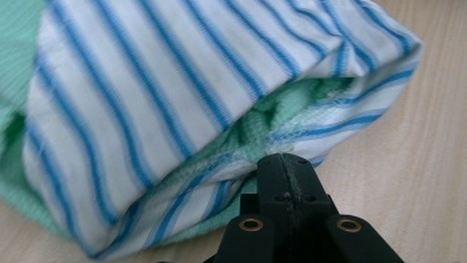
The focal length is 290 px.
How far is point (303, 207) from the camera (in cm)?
7.6
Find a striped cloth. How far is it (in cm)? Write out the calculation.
Pixel: (184, 87)
Opposite edges: (26, 129), (360, 129)
Apparent size = 360 - 26 = 334 px
Actual size ≈ 11.1 cm
Depth = focal length * actual size / apparent size = 290 * 11.1 / 334 = 9.6 cm
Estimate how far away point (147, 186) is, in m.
0.083
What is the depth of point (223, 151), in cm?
9.8
